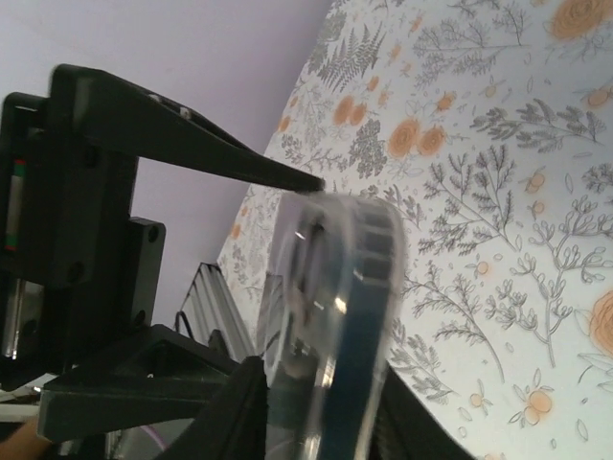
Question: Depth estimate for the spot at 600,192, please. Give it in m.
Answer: 0.240 metres

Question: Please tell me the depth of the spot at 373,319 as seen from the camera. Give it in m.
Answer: 0.066 metres

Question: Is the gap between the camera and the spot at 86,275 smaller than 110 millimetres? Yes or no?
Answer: No

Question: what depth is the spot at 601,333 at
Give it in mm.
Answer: 218 millimetres

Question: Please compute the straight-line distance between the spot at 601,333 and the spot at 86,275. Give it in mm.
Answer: 251 millimetres

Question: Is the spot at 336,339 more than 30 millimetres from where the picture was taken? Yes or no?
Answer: Yes

